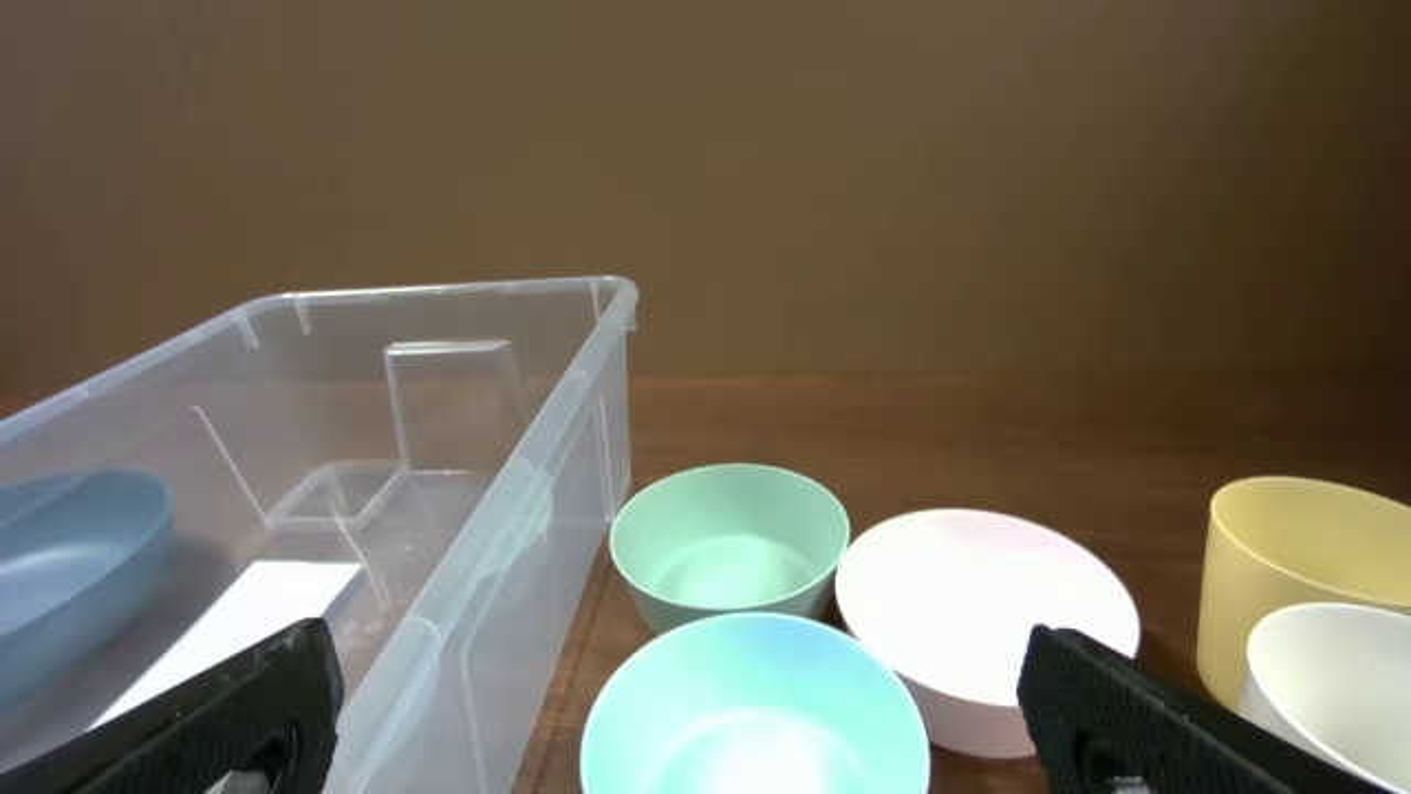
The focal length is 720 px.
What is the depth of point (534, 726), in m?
0.313
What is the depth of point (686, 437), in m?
0.547
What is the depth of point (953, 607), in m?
0.354
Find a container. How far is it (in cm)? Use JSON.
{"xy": [375, 431], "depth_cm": 51.9}
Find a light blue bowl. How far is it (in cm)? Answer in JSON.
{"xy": [752, 704], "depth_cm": 30.5}
